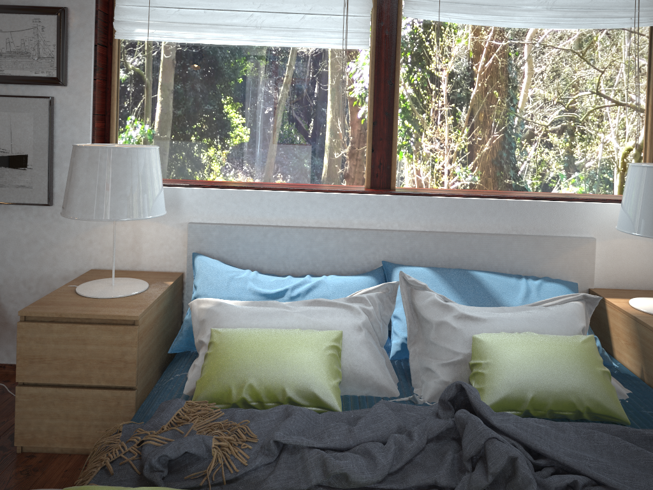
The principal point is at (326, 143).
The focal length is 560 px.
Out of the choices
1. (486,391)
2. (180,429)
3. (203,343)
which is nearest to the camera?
(180,429)

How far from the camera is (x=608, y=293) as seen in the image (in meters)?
2.47

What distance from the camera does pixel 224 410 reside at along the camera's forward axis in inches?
63.8

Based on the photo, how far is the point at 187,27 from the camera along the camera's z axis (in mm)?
2649

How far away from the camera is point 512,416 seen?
1.48 m

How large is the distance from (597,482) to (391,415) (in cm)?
49

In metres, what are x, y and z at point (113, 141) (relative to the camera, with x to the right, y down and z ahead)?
(-1.04, -0.01, 2.71)

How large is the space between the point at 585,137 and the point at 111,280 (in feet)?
7.49

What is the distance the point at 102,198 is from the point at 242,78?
0.92 meters

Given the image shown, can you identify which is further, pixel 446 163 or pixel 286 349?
pixel 446 163

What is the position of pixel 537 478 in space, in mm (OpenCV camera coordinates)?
(467, 742, 1233)

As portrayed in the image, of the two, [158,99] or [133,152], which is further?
[158,99]

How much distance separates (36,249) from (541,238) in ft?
7.67

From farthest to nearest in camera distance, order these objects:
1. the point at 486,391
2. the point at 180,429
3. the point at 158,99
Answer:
the point at 158,99, the point at 486,391, the point at 180,429

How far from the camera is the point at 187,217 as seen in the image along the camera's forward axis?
2.59m

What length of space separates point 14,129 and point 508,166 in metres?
2.33

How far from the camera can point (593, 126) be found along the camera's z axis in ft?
8.89

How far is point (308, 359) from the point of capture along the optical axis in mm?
1790

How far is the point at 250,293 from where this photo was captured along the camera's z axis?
2.26 metres

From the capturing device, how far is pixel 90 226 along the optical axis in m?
2.59

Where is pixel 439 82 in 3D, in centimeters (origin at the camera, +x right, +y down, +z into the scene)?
(55, -30, 271)

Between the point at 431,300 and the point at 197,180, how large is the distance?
1.28 metres
